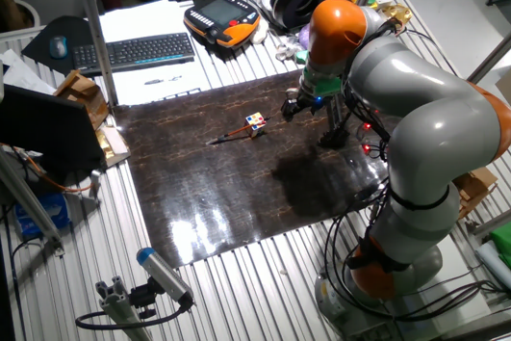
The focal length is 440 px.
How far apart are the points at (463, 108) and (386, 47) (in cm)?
20.8
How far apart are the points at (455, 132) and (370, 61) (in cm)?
23.6
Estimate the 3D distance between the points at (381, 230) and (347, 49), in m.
0.407
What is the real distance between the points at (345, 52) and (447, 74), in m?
0.255
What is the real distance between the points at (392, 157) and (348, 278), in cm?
36.1
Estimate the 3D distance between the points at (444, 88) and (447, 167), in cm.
16.3
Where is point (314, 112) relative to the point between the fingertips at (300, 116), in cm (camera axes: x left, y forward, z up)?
-4.2, 0.2, 1.2
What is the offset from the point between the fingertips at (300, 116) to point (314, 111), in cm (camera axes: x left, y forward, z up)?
-4.1, 0.1, 1.5
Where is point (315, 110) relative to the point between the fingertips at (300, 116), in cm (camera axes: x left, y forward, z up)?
-4.3, -0.7, 1.7
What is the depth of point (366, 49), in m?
0.870
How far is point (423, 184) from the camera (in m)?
0.735
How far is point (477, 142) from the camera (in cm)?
69.3
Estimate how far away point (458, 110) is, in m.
0.711
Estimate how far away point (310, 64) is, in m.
1.086
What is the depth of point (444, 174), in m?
0.717
